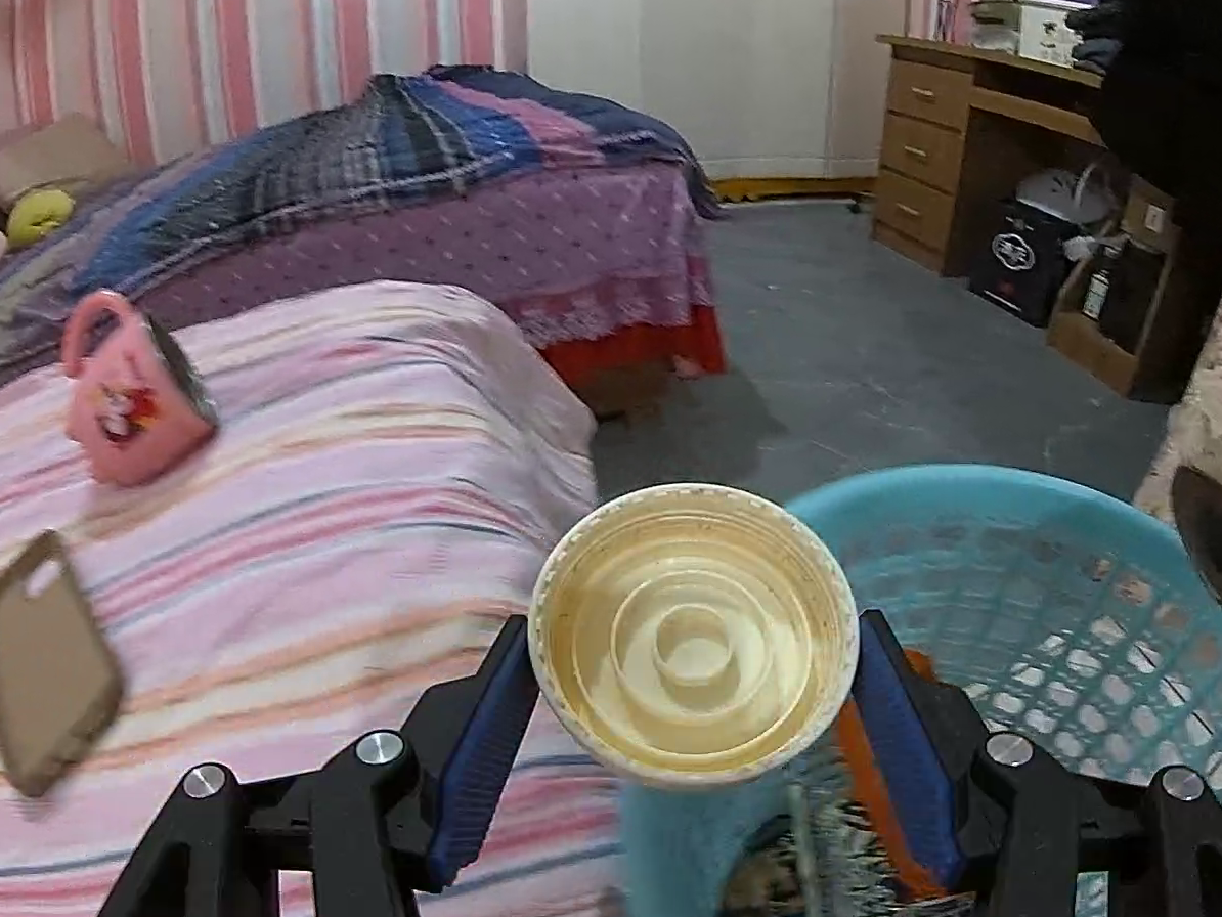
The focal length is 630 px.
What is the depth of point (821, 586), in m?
0.119
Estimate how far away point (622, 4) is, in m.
1.722
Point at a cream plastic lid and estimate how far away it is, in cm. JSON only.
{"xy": [689, 620], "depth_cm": 12.5}
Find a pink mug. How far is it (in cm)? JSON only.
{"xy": [166, 426], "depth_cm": 22.5}
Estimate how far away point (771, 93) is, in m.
2.124
